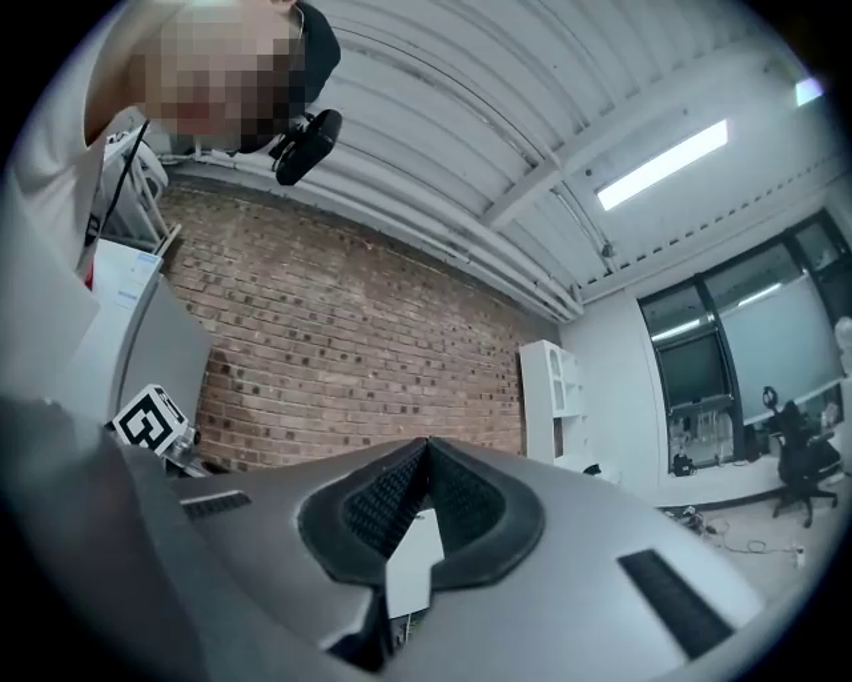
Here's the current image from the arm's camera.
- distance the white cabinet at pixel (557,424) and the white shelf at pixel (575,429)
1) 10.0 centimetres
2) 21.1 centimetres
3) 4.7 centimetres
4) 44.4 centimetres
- 2
